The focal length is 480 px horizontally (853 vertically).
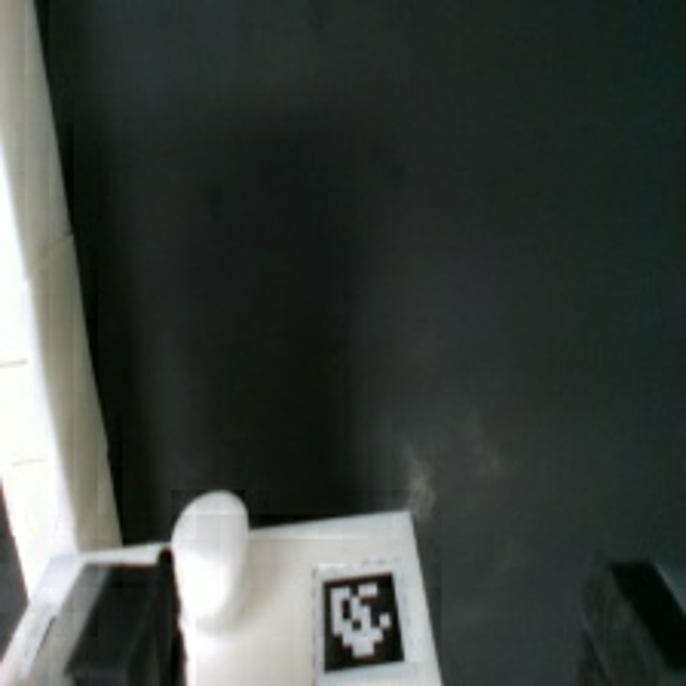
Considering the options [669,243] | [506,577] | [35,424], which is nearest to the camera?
[35,424]

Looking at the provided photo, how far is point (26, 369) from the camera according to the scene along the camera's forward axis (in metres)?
0.154

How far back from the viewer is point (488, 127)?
17.7 centimetres

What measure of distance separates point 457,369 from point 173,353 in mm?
113

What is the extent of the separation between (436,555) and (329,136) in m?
0.114

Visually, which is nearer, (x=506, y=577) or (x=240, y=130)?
(x=240, y=130)

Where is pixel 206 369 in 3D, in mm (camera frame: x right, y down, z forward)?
(-55, 7, 190)

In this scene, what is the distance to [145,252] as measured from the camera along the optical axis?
17.8 cm

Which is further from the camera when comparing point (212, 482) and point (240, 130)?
point (212, 482)

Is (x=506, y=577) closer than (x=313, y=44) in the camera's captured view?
No

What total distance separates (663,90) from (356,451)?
139 mm

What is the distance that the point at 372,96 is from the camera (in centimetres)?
17.2

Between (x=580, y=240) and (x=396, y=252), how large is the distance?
0.235 feet

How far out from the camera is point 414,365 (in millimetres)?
195

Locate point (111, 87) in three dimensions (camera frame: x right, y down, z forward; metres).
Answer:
(-0.081, -0.048, 0.166)

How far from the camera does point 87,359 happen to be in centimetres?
18.3

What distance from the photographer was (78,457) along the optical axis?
174 mm

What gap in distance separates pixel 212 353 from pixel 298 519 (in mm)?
54

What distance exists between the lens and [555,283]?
0.191 meters

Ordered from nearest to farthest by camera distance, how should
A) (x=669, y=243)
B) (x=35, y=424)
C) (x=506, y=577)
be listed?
(x=35, y=424)
(x=669, y=243)
(x=506, y=577)

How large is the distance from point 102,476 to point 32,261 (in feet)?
0.192

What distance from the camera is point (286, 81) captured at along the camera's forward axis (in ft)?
0.554

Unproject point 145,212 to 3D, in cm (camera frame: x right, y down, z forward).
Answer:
(-7.3, -2.5, 17.5)
